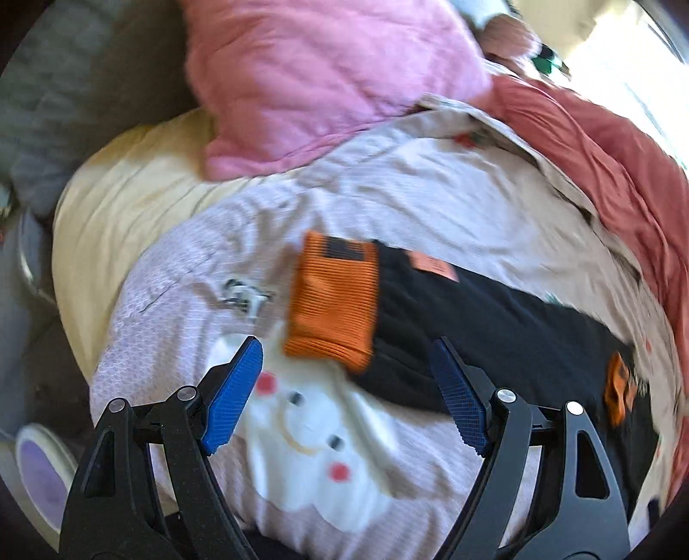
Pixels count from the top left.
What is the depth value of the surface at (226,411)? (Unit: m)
~0.07 meters

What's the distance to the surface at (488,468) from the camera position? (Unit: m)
~0.04 meters

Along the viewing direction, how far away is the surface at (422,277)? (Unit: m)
~0.19 meters

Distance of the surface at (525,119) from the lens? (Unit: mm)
~425 millimeters

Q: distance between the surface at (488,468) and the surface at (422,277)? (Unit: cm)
~15 centimeters

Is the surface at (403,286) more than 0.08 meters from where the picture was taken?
yes

